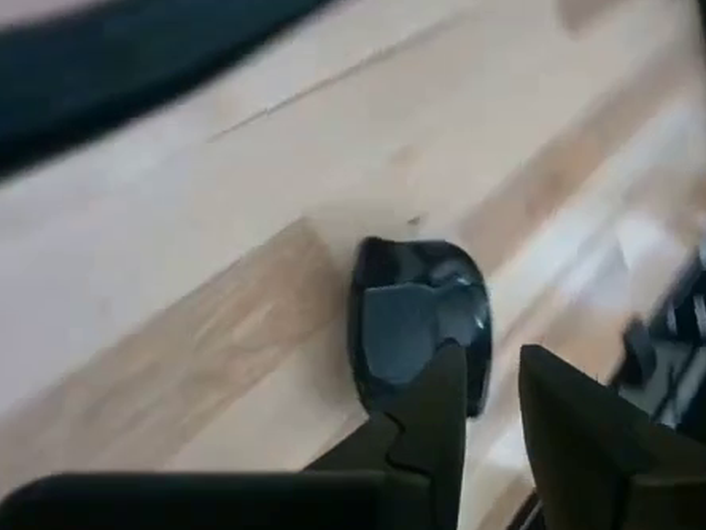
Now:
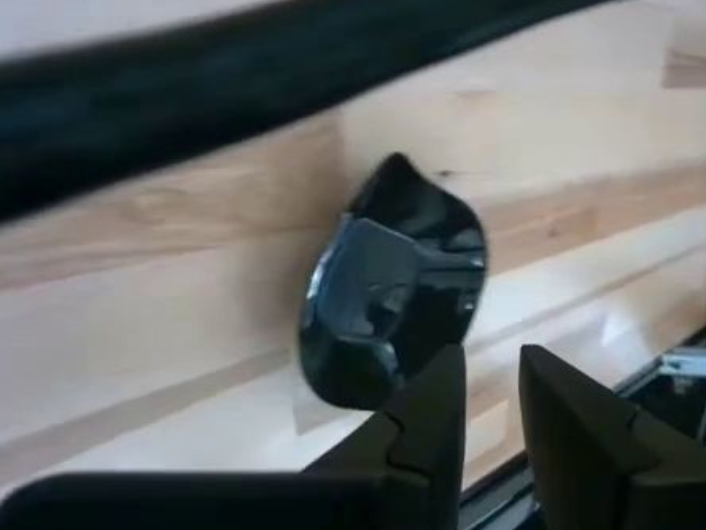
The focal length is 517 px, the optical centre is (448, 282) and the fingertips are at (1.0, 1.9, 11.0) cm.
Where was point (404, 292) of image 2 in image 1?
[430, 324]
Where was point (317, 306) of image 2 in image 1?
[368, 368]
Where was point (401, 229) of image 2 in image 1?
[401, 282]
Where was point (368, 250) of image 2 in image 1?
[386, 308]
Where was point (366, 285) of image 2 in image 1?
[400, 333]
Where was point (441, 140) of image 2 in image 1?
[396, 202]
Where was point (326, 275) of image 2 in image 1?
[363, 343]
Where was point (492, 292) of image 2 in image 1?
[498, 286]
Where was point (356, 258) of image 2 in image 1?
[381, 318]
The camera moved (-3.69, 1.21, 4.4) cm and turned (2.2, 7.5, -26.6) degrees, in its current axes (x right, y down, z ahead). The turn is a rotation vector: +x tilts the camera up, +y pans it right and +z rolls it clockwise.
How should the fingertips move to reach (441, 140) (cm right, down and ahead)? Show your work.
Same point in image 1: (396, 202)
Lens distortion: small
Corrected for the turn = (396, 202) rotated by (-2.2, -7.5, 26.6) degrees = (367, 190)
Disparity in x = 367 - 441 = -74 px
Pixels from centre = 367 - 448 = -81 px
Depth = (focal length * move right - pixels from centre * move ahead) / disparity = (517 * (-3.69) - (-81) * 4.4) / (-74) = (-1907.73 - (-356.4)) / (-74) = -1551.33 / (-74) = 21.0 cm
Right of the camera = (x - centre x) * depth / focal length = (441 - 448) * 21.0 / 517 = -0.3 cm
Down from the camera = (y - centre y) * depth / focal length = (140 - 282) * 21.0 / 517 = -5.8 cm
From the fingertips = (right, down, depth) - fingertips = (-0.3, -5.8, 21.0) - (1.0, 1.9, 11.0) = (-1.3, -7.7, 10.0) cm
Between the fingers? no
